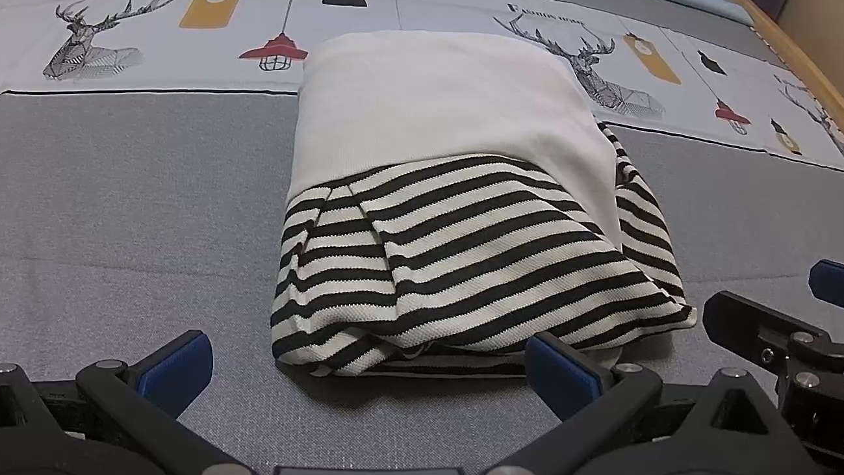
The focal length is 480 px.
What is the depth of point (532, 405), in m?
0.268
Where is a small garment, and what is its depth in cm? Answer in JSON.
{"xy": [462, 214], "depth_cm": 26.1}
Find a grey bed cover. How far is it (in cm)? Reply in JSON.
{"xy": [51, 234], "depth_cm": 30.8}
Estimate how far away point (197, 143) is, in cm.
38.5
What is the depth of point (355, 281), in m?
0.235
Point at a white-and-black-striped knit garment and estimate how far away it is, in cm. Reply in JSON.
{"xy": [430, 266], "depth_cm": 24.4}
